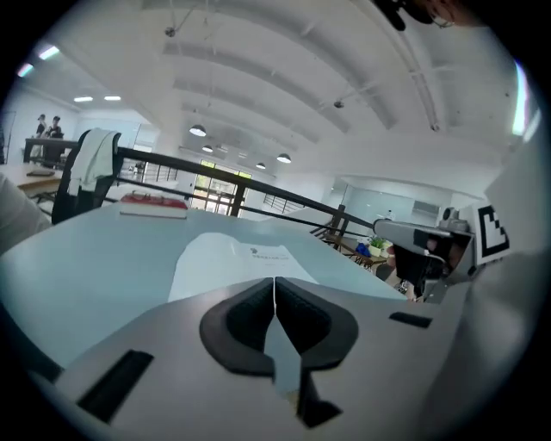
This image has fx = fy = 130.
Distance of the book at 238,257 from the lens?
roughly 356 mm
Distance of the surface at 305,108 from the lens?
roughly 3141 mm
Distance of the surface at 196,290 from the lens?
roughly 203 mm
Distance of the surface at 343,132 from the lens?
roughly 3553 mm
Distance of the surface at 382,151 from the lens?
roughly 2654 mm
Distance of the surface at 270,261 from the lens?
roughly 396 mm
